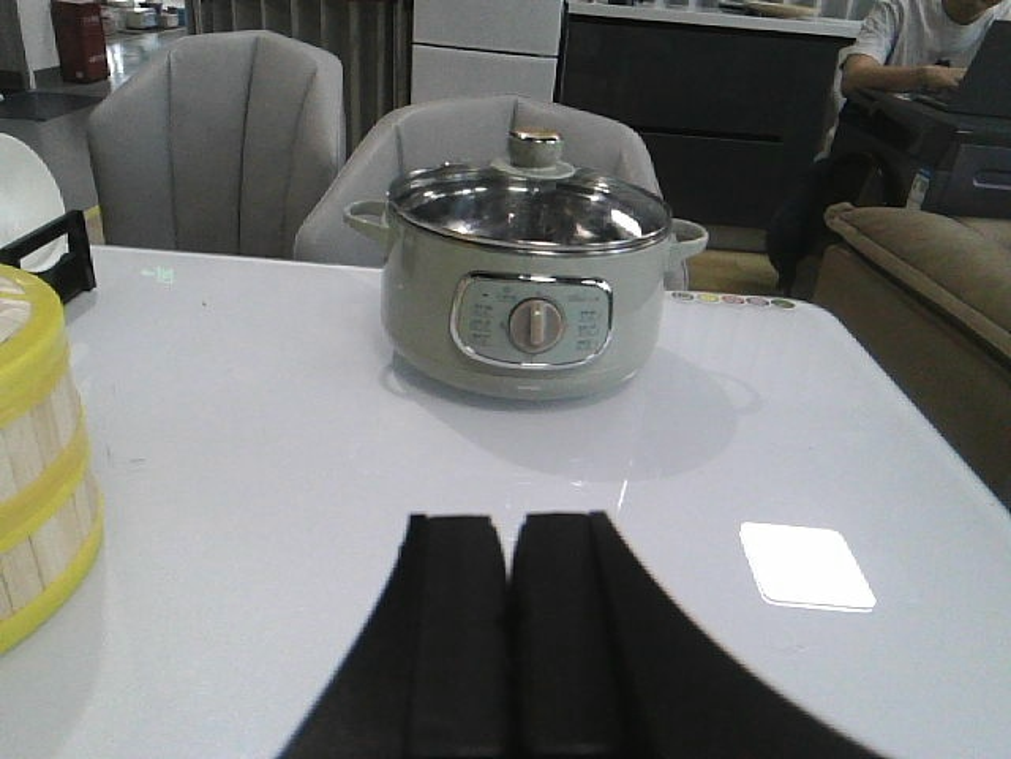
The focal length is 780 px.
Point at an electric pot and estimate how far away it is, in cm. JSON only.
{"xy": [528, 261], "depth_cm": 55.9}
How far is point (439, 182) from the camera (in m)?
0.652
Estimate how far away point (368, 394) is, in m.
0.634
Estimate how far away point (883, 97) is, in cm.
202.1
